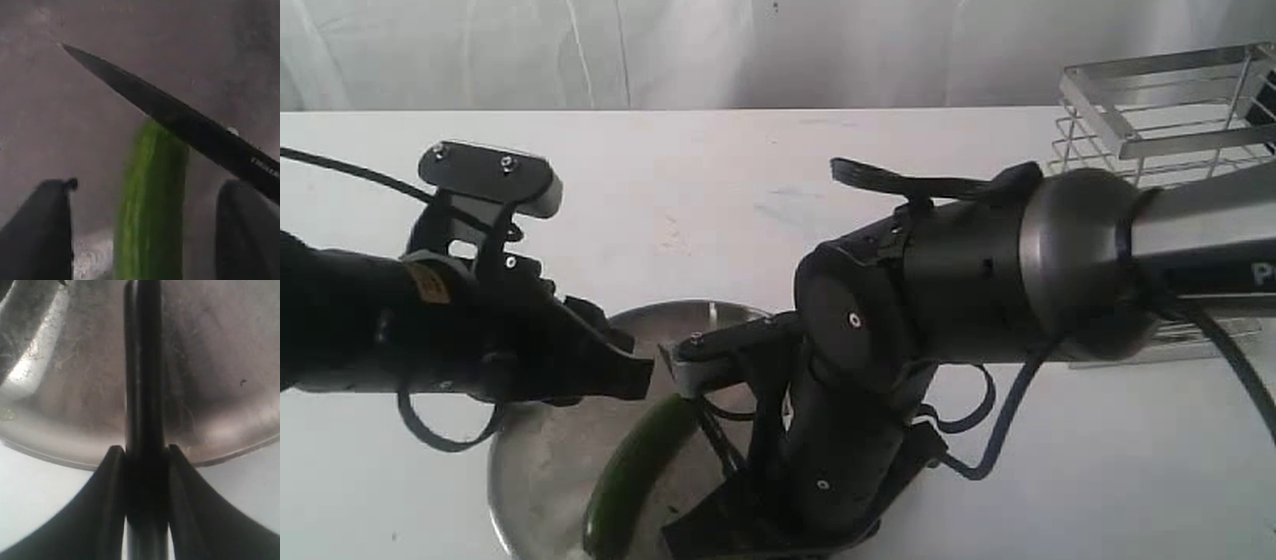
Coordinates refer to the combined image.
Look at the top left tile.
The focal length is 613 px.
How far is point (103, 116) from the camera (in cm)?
24.7
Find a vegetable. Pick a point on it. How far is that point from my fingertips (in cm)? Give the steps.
Where the fingertips would meet: pixel (145, 224), depth ≈ 12.0 cm
Vegetable: pixel (151, 277), depth ≈ 20.5 cm
Ahead = object depth - fingertip depth = 20.5 - 12.0 = 8.5 cm
Right of the fingertips ≈ 0.3 cm
Down from the fingertips ≈ 4.0 cm
Total distance = √(ahead² + right² + down²) = √(8.5² + 0.3² + 4.0²) = 9.4 cm
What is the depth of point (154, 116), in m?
0.242
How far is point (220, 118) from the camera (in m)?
0.251
